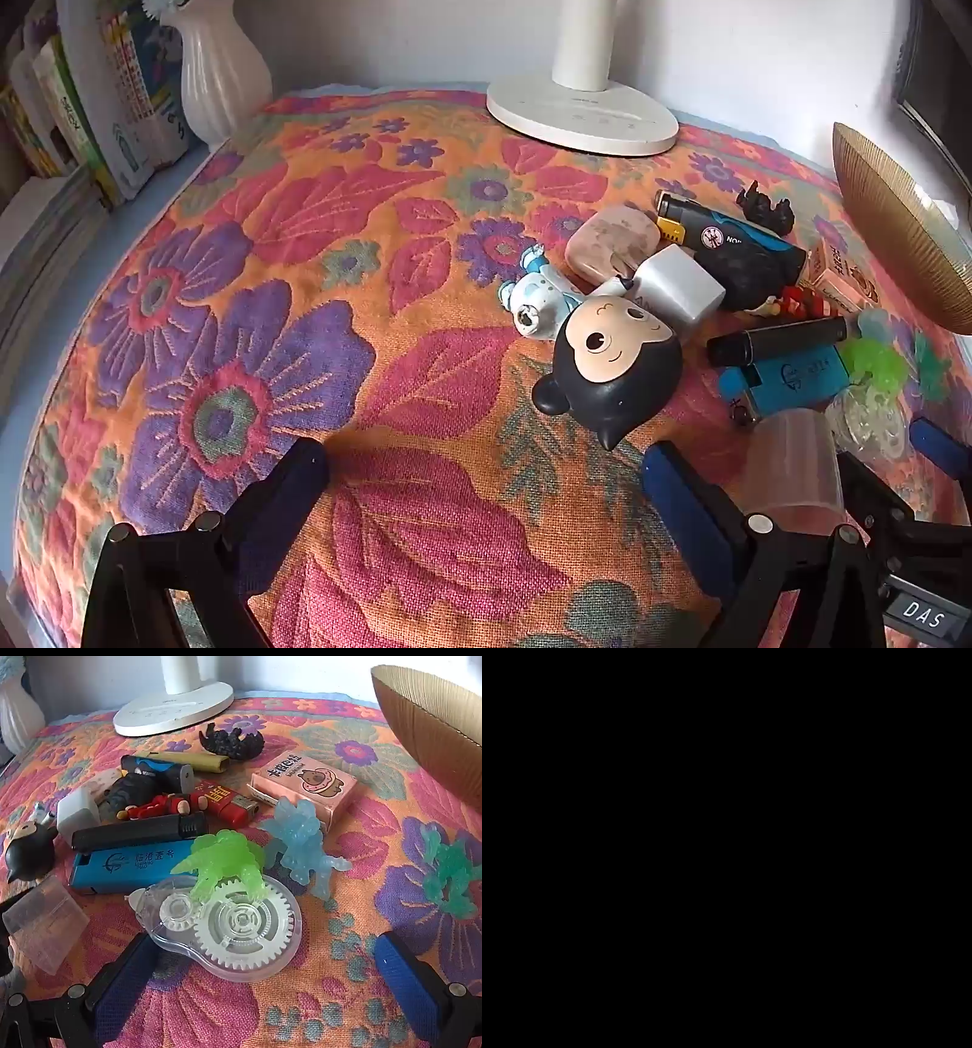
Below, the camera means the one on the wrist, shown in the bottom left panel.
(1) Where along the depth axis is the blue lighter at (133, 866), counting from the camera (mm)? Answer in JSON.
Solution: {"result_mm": 124}
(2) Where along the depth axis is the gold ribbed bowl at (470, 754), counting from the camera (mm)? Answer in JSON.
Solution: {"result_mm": 95}
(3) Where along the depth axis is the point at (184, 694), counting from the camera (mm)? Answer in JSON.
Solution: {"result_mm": 284}
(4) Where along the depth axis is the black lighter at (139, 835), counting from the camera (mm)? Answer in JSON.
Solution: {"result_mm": 126}
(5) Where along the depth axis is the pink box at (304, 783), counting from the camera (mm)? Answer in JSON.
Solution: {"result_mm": 143}
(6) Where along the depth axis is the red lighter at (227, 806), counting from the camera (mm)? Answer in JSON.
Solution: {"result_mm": 147}
